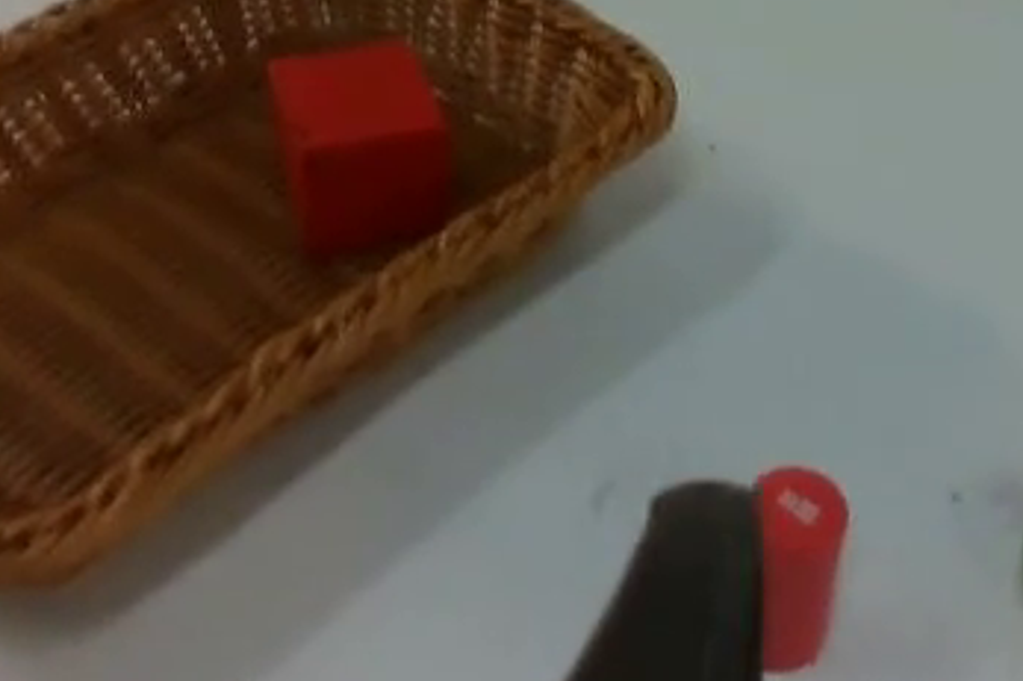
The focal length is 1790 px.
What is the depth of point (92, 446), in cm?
54.8
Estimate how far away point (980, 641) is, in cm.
53.2
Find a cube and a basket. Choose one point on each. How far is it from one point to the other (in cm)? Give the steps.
Cube: at (367, 137), depth ≈ 58.7 cm
Basket: at (51, 305), depth ≈ 59.4 cm
Gap in the image plane ≈ 11.8 cm
Depth gap = 59.4 - 58.7 = 0.7 cm
Distance = sqrt(gap in the image plane^2 + depth gap^2) = sqrt(11.8^2 + 0.7^2) = 11.8 cm
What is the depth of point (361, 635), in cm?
51.7
